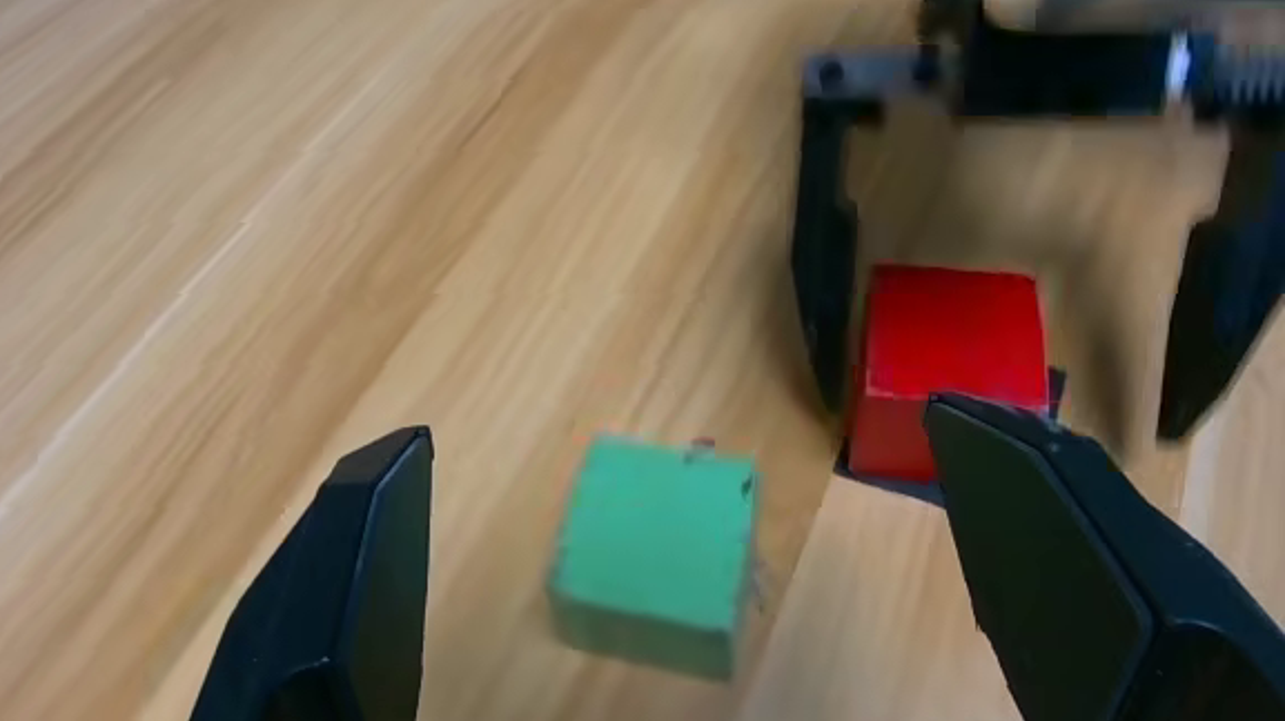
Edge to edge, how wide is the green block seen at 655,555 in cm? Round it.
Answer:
4
